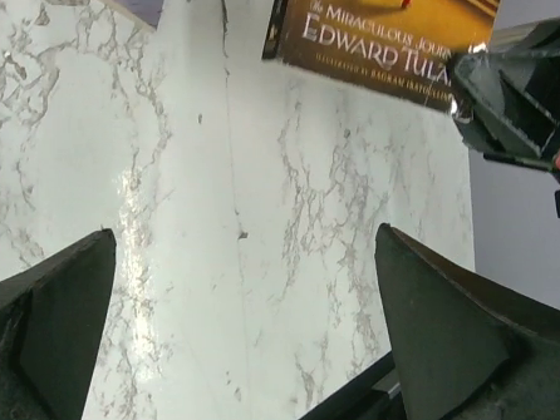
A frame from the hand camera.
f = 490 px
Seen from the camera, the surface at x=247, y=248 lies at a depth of 0.352m.
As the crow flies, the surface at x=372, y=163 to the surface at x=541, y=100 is 0.213m.
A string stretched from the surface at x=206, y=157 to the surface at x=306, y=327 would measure 0.174m.
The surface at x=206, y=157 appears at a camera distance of 0.319m.
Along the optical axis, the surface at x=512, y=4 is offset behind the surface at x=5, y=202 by 0.519m.
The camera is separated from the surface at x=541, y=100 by 0.301m.
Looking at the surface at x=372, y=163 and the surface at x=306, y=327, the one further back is the surface at x=372, y=163.
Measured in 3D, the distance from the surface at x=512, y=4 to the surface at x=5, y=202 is 0.768m.
